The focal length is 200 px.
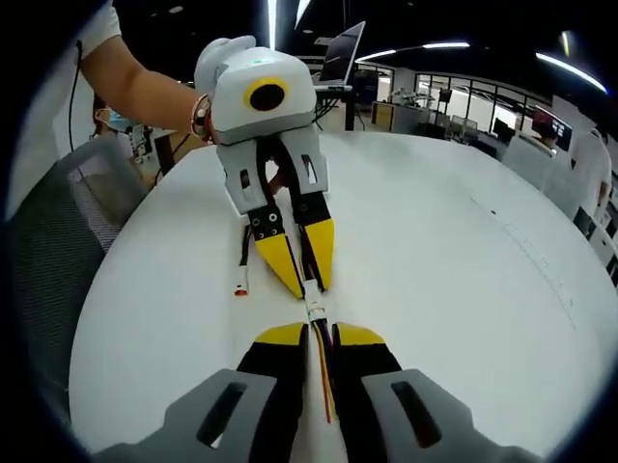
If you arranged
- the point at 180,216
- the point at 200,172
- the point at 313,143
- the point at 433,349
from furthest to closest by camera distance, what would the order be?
1. the point at 200,172
2. the point at 180,216
3. the point at 313,143
4. the point at 433,349

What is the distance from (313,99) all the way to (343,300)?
14.8 cm

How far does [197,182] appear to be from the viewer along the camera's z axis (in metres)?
0.312

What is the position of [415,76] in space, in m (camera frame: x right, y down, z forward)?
(3.024, -4.790, 4.208)

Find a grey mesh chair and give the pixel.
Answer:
[58,251]

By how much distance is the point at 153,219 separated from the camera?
228mm

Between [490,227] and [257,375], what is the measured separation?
0.320 metres

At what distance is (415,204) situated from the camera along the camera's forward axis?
0.813 feet

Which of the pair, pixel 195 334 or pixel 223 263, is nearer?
pixel 195 334

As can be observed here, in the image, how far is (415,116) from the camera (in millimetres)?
3952

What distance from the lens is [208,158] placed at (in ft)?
1.386

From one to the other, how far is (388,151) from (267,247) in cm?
42.1

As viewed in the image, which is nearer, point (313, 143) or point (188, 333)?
point (188, 333)

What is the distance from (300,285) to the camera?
14.1 cm

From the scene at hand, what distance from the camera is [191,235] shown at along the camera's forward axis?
0.653 ft

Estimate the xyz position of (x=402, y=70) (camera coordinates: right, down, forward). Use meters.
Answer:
(2.610, -4.955, 4.240)

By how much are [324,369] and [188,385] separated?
0.091m

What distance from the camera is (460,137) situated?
145.27 inches
